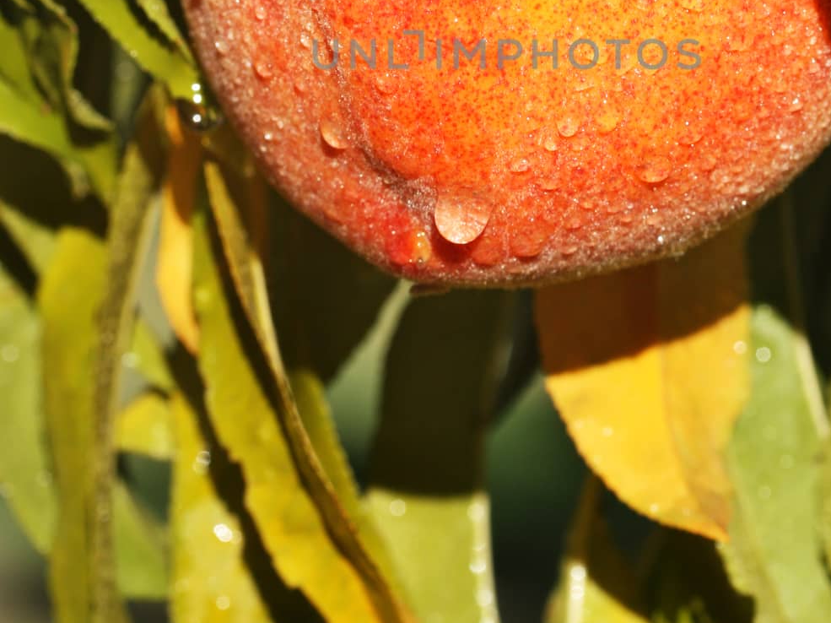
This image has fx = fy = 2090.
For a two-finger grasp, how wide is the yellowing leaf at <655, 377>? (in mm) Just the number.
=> 28
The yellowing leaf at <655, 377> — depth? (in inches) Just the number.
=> 8.8
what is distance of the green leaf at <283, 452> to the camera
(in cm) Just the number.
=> 22.2
